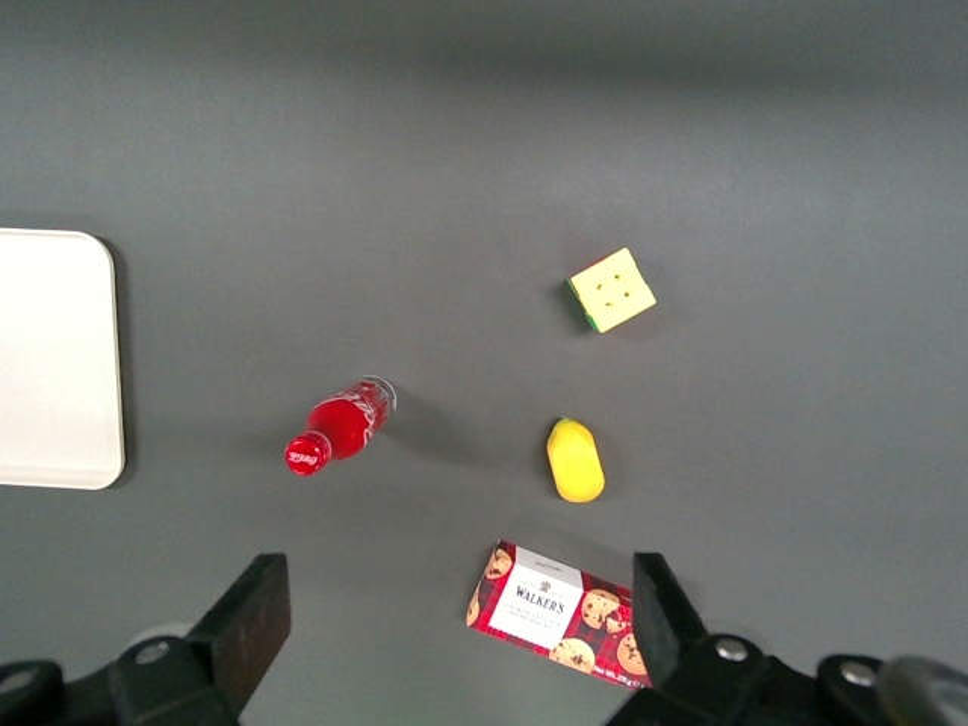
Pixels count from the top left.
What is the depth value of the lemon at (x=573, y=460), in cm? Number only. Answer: 55.3
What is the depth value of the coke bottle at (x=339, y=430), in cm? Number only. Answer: 46.6
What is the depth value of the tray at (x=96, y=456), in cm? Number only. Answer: 61.3
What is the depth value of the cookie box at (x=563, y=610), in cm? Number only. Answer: 58.0
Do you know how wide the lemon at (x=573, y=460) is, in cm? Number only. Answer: 4.7
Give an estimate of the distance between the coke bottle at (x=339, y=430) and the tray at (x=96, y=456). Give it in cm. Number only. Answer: 33.5
